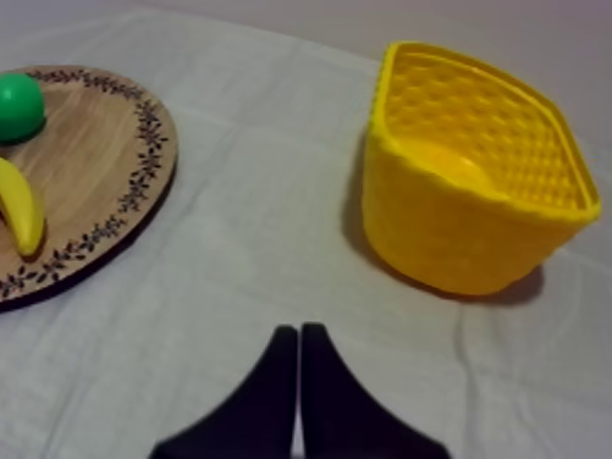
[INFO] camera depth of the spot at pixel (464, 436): 267mm
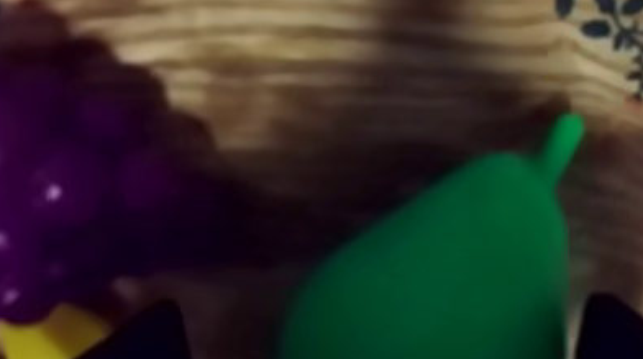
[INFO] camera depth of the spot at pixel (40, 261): 127mm
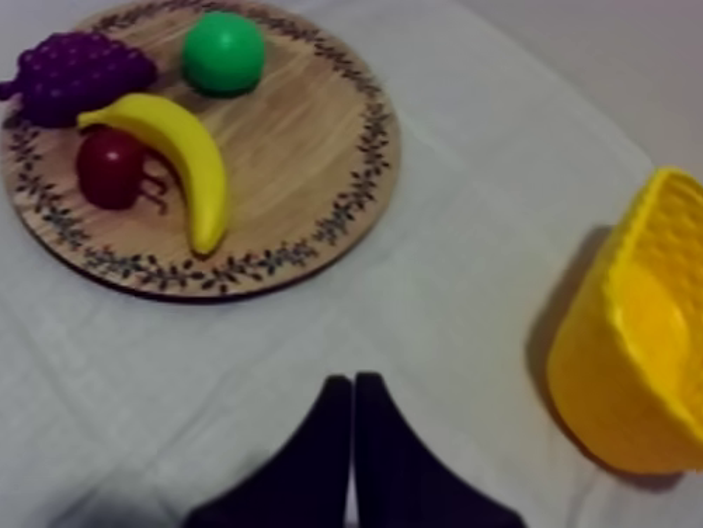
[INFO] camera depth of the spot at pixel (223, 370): 311mm
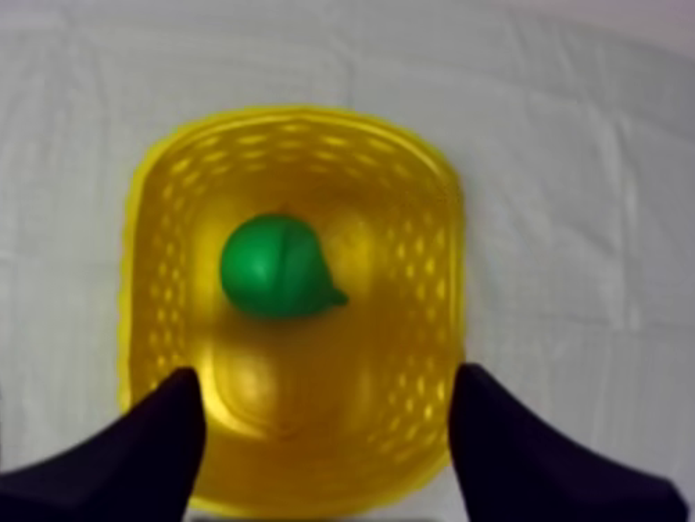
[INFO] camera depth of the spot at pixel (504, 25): 434mm
